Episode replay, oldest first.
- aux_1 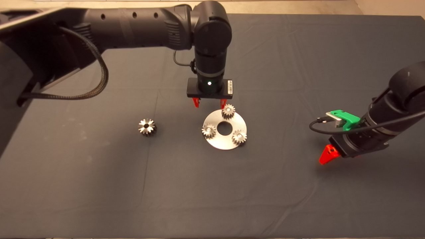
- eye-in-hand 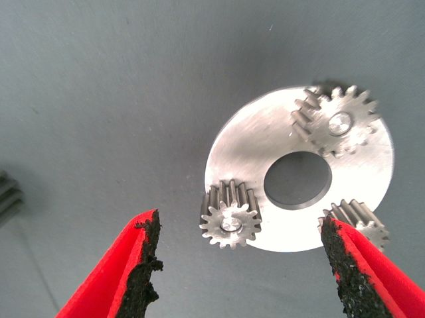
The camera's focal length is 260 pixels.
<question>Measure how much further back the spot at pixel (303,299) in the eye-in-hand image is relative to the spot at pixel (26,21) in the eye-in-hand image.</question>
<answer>10.8cm</answer>
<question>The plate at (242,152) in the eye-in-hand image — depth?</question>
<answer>18.3cm</answer>
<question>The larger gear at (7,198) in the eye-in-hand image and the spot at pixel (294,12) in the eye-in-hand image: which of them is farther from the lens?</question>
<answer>The larger gear at (7,198) in the eye-in-hand image</answer>
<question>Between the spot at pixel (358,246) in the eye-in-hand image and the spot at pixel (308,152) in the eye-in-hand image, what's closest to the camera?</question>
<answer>The spot at pixel (358,246) in the eye-in-hand image</answer>
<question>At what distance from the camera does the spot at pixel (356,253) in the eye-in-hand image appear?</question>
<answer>7.5cm</answer>
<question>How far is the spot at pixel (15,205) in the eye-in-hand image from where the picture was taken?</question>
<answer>20.3cm</answer>
